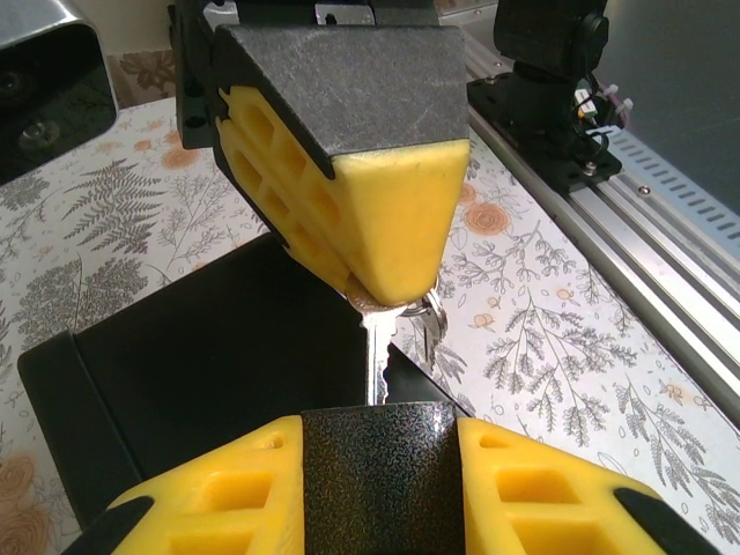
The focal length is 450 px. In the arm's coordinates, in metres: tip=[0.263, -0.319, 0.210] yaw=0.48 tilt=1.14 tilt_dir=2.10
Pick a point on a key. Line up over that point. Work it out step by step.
Key: pixel (378, 318)
Spot straight below the gripper: (382, 443)
Error right in the picture ≈ 0.000 m
Error up in the picture ≈ 0.028 m
Picture right, in the arm's axes = (cos(yaw), sin(yaw)) = (cos(0.48), sin(0.48)) = (0.887, 0.462)
Picture up, in the arm's axes = (-sin(yaw), cos(yaw)) = (-0.462, 0.887)
Move = error right · picture right + error up · picture up = 0.000 · (0.887, 0.462) + 0.028 · (-0.462, 0.887) = (-0.013, 0.025) m
Goal = tip + move = (0.263, -0.319) + (-0.013, 0.025) = (0.250, -0.294) m
Length of the move = √((-0.013)² + 0.025²) = 0.028 m
Lined up before moving (within 0.02 m)? 0.028 ≥ 0.02, so no
